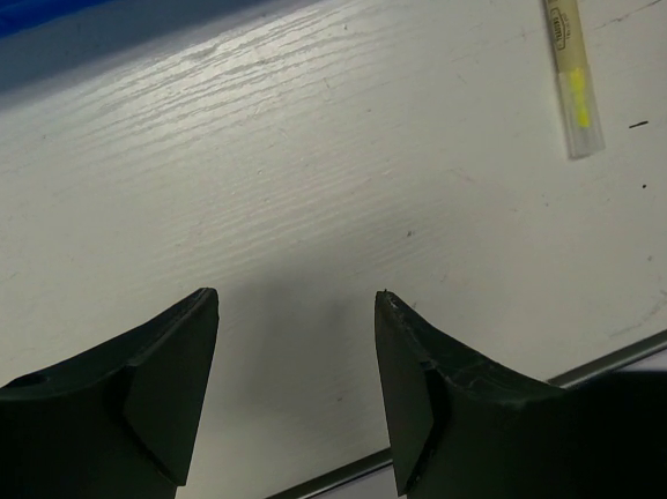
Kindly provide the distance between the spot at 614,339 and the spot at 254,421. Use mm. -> 189 millimetres
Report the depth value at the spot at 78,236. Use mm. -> 196 millimetres
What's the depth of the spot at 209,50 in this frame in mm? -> 188 millimetres
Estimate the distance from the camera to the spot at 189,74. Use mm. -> 189 millimetres
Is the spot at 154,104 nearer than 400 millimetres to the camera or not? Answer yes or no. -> yes
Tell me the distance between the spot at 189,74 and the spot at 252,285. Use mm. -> 97 millimetres
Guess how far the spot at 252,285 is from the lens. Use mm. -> 210 millimetres
